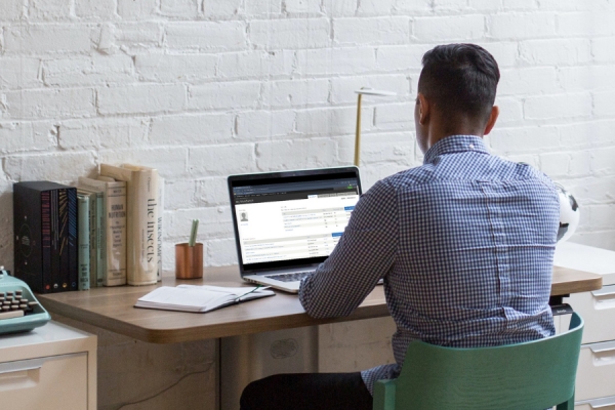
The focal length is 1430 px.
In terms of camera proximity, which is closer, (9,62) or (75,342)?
(75,342)

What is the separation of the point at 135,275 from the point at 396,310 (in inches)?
33.3

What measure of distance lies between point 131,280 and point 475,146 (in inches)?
40.0

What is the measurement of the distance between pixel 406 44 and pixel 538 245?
1.58 metres

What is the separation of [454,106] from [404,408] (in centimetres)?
67

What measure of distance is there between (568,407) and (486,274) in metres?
0.45

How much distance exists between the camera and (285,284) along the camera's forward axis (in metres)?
3.51

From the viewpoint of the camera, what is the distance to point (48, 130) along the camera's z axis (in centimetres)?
364

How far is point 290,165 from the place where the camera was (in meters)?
4.21

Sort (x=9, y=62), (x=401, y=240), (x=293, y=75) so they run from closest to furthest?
(x=401, y=240) < (x=9, y=62) < (x=293, y=75)

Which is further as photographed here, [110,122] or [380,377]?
[110,122]

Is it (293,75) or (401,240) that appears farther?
(293,75)

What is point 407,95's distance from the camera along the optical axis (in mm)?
4436

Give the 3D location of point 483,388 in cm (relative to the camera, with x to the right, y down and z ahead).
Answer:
(33, 35, 271)

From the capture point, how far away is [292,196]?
382 centimetres

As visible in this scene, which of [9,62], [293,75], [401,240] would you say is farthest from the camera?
[293,75]

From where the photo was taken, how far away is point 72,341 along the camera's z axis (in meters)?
2.91

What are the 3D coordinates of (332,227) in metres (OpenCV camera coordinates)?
(0.07, 0.06, 3.86)

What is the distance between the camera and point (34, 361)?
2856 mm

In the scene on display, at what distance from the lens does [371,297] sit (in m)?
3.40

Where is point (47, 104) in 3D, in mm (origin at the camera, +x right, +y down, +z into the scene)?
(-659, -256, 3628)

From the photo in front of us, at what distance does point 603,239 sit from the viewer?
5.09 m

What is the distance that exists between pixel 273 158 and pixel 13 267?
2.92 ft
